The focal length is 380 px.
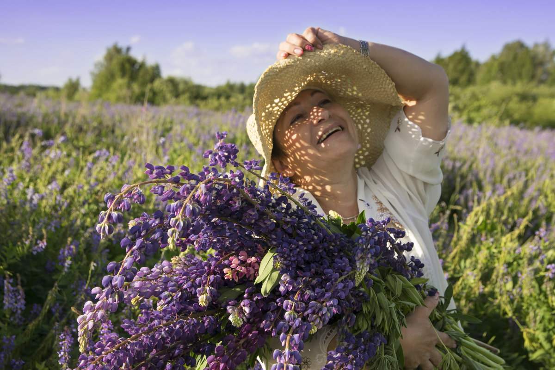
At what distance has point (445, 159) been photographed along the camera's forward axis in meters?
4.99

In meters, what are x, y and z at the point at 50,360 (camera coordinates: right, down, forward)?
(-1.04, 0.80, 1.76)

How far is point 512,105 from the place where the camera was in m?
16.2

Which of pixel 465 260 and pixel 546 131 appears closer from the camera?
pixel 465 260

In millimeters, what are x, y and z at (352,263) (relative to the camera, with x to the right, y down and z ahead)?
(191, 201, 979)

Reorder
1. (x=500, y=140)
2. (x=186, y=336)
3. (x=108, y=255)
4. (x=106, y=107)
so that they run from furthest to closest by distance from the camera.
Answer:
(x=106, y=107), (x=500, y=140), (x=108, y=255), (x=186, y=336)

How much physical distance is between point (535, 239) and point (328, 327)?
86.3 inches

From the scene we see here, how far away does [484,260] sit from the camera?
2.61 metres

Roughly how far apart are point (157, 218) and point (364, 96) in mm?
1580

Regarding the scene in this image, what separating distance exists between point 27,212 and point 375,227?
2349mm

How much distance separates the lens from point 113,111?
24.7ft

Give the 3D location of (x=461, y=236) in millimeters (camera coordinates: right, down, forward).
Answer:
(1440, 404, 2996)

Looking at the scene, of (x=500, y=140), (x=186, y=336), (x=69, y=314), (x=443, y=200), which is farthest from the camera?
(x=500, y=140)

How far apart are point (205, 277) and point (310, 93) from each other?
51.7 inches

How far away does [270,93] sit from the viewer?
6.13 feet

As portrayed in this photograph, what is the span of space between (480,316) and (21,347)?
275 centimetres

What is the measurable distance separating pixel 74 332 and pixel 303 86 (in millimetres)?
1670

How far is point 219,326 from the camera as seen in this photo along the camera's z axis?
99cm

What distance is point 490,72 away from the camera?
38.1 m

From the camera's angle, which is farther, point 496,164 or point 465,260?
point 496,164

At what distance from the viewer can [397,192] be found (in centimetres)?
200

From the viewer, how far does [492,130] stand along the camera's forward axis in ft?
21.9

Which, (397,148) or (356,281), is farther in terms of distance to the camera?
(397,148)
